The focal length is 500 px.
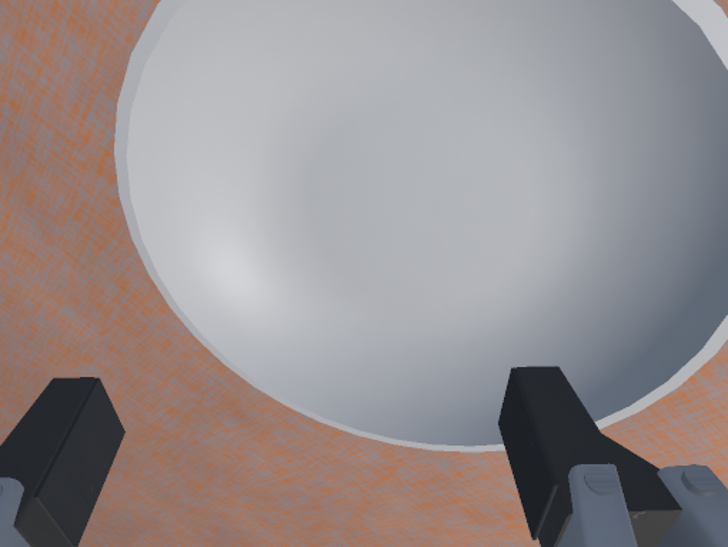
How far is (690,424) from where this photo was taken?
0.521 feet

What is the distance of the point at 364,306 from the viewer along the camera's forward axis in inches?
6.07

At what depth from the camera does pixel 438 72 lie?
10.8cm

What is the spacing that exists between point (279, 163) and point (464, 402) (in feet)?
0.29

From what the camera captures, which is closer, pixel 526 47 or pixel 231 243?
pixel 526 47

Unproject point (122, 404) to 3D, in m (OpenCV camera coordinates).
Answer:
(-0.116, 0.063, 0.236)

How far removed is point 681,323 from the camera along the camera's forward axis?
112 millimetres

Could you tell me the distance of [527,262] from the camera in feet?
0.43

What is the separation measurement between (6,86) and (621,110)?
157mm

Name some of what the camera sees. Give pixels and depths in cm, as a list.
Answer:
- bowl [448,174]: 12.1 cm

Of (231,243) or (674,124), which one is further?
(231,243)

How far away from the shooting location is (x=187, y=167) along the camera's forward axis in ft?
0.41

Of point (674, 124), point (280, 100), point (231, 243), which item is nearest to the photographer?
point (674, 124)

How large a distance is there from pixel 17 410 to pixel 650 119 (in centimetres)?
31.4

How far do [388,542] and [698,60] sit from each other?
0.827ft

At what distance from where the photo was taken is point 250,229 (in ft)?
0.46

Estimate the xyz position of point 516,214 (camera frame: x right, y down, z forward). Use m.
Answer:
(0.037, -0.014, 0.124)

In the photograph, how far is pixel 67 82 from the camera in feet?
0.44
